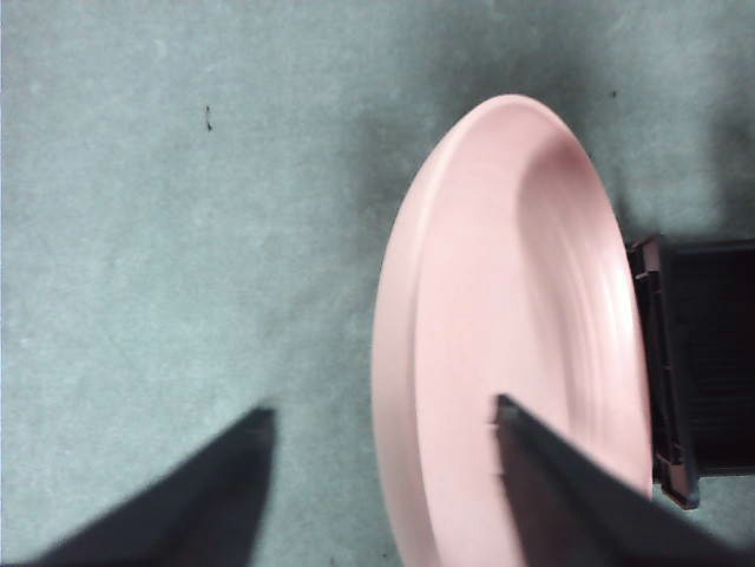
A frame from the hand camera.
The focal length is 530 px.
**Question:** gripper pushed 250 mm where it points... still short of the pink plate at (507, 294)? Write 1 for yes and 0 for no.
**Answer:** 0

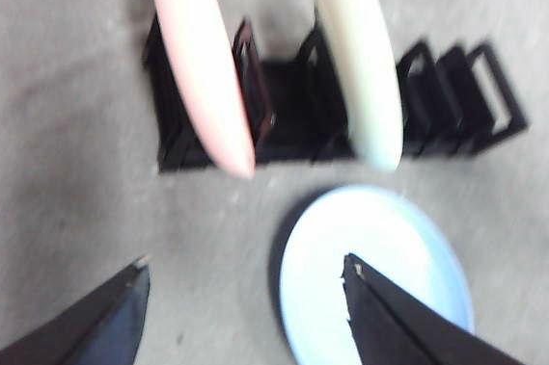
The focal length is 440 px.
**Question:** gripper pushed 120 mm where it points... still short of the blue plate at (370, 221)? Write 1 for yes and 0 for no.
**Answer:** 1

